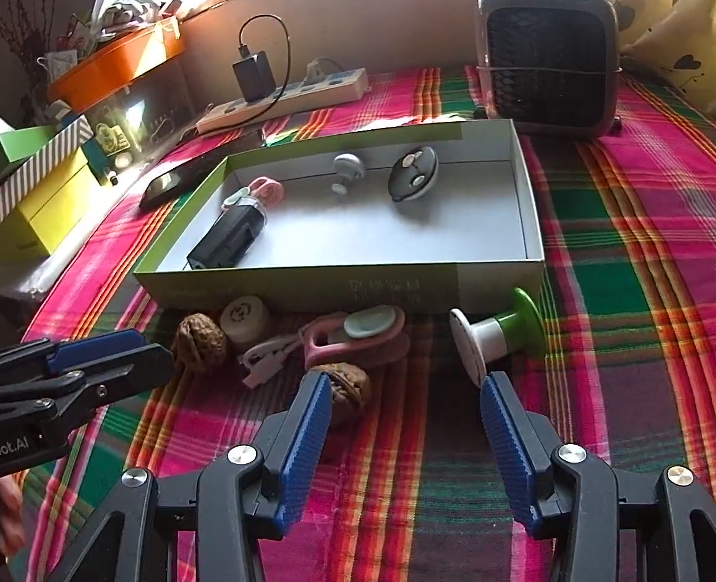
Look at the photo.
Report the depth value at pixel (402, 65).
roughly 20.4 in
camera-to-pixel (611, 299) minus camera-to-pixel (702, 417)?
roughly 2.2 in
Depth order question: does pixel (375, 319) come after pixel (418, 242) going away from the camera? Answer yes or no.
no
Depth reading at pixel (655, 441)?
roughly 4.3 in
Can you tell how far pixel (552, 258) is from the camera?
roughly 7.4 in
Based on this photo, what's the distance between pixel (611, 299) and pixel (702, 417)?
roughly 3.1 in
